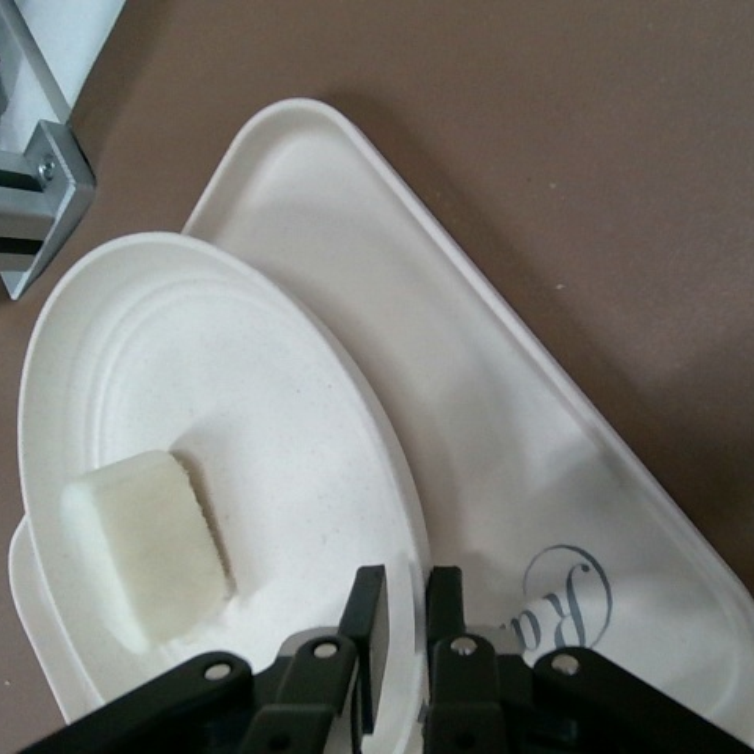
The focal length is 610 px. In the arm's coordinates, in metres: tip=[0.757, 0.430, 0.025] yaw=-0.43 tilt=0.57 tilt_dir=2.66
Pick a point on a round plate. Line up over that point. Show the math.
Round plate: pixel (165, 346)
Going straight down, the gripper lands at: (447, 574)
Error right in the image ≈ -0.120 m
Error up in the image ≈ 0.067 m
Image right, in the arm's axes = (cos(yaw), sin(yaw)) = (cos(-0.43), sin(-0.43)) = (0.909, -0.417)
Image up, in the arm's axes = (-sin(yaw), cos(yaw)) = (0.417, 0.909)
Move = error right × image right + error up × image up = -0.120 × (0.909, -0.417) + 0.067 × (0.417, 0.909) = (-0.081, 0.111) m
New position = tip + move = (0.757, 0.430) + (-0.081, 0.111) = (0.676, 0.541) m
Length of the move = √((-0.081)² + 0.111²) = 0.137 m
Already lined up (within 0.02 m)? 0.137 ≥ 0.02, so no
